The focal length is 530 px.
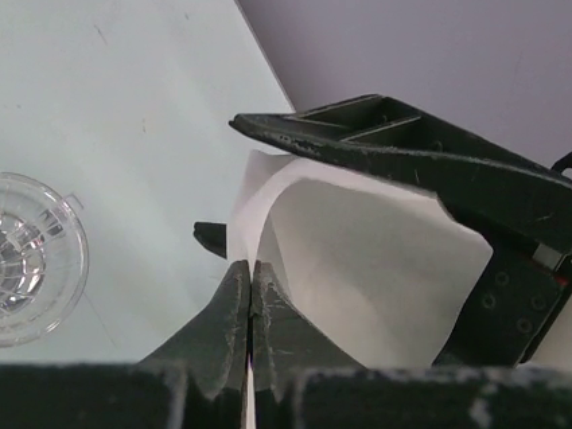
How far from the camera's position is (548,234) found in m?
0.181

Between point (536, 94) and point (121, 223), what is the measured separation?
1.725 ft

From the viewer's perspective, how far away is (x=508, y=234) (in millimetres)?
198

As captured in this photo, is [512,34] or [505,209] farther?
[512,34]

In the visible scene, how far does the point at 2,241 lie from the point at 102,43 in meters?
0.317

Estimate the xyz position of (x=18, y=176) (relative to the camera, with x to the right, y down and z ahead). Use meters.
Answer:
(-0.169, -0.024, 0.322)

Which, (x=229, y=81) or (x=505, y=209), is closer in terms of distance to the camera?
(x=505, y=209)

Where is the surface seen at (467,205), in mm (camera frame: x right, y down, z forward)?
(64, -3, 188)

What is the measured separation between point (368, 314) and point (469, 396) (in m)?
0.168

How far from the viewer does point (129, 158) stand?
582 millimetres

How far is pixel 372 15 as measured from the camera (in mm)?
735

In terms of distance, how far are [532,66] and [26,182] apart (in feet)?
1.945

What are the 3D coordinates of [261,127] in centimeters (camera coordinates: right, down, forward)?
(-0.9, -3.1, 18.4)

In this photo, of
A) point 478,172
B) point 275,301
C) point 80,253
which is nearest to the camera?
point 275,301

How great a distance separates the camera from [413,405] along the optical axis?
0.033 meters

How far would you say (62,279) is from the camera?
1.108 ft

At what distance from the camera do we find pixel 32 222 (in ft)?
1.131

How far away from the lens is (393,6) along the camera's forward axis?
28.08 inches

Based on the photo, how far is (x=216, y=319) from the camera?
0.329 feet

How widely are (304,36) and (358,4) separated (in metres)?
0.101

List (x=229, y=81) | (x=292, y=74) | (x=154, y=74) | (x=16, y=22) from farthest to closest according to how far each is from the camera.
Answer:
(x=292, y=74) → (x=229, y=81) → (x=154, y=74) → (x=16, y=22)

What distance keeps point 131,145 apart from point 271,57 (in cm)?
35.3

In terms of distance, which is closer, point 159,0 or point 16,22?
point 16,22
